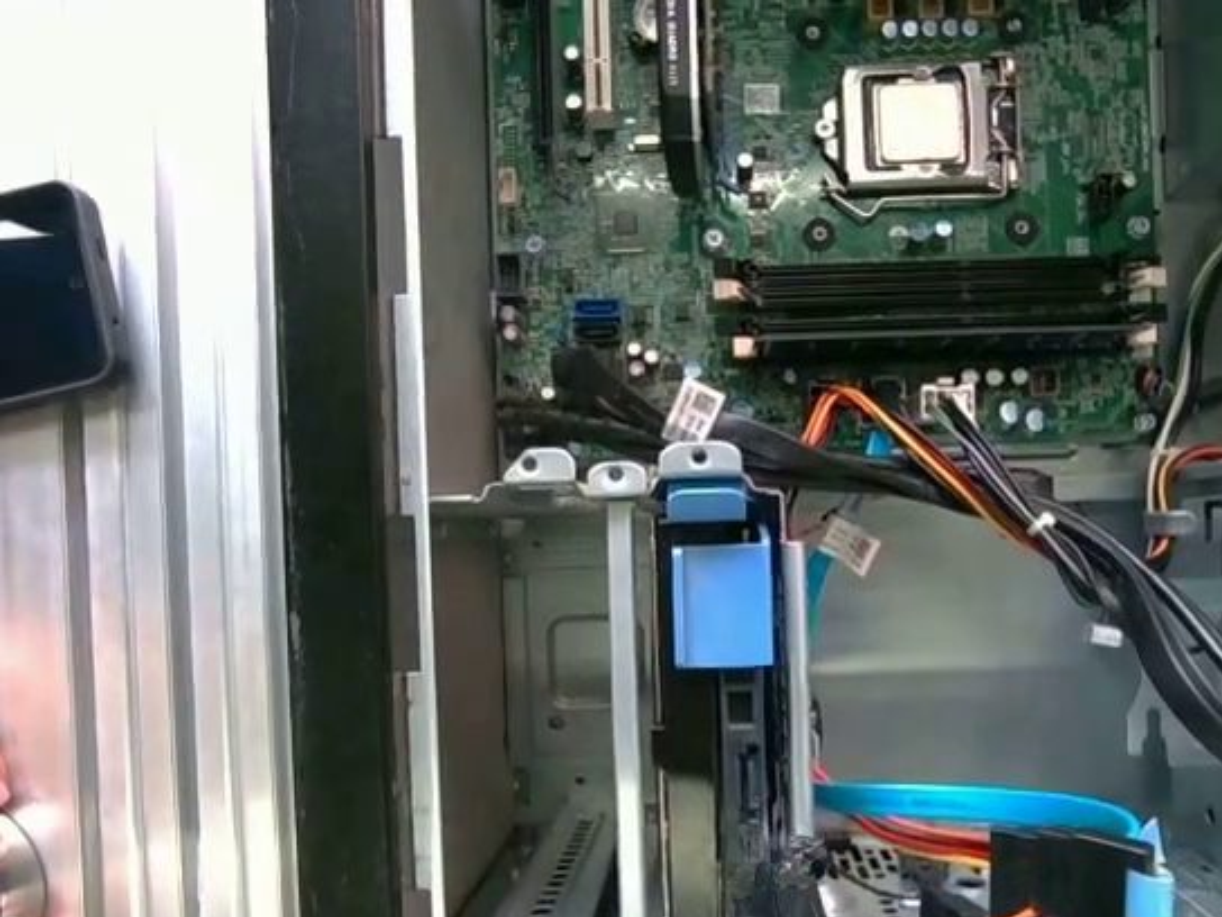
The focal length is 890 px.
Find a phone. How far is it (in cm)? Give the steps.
Position in the image: (61, 342)
Opposite edges: (62, 185), (62, 394)
Span in the image = 394 - 185 = 209 px
Actual span ≈ 7.9 cm
Depth = focal length * actual span / span in the image = 890 * 7.9 / 209 = 33.6 cm
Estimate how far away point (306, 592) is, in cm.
17.2
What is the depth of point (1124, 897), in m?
0.13
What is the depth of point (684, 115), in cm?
26.0
